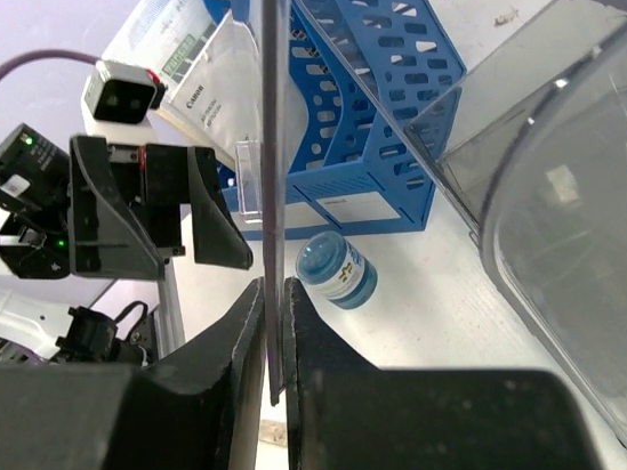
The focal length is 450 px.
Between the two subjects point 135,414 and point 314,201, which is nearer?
point 135,414

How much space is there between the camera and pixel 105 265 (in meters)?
0.290

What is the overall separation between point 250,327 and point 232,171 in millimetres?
506

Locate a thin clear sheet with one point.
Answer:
(271, 127)

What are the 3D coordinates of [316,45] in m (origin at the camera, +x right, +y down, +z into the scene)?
(0.003, -0.207, 0.487)

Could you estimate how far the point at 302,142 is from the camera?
52.5cm

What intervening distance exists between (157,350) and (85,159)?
490 mm

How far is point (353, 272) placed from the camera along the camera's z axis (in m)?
0.480

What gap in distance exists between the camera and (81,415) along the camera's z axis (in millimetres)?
31

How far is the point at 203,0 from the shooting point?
20.24 inches

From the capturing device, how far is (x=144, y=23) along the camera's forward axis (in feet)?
1.622

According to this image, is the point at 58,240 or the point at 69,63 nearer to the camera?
the point at 58,240

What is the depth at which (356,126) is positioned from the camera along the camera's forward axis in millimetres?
509

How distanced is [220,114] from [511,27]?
40.7 centimetres

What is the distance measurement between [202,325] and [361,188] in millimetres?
353

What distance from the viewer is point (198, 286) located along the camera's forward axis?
74.1cm

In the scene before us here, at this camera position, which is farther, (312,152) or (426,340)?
(312,152)

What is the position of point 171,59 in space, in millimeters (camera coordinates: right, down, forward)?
(-165, -203, 511)
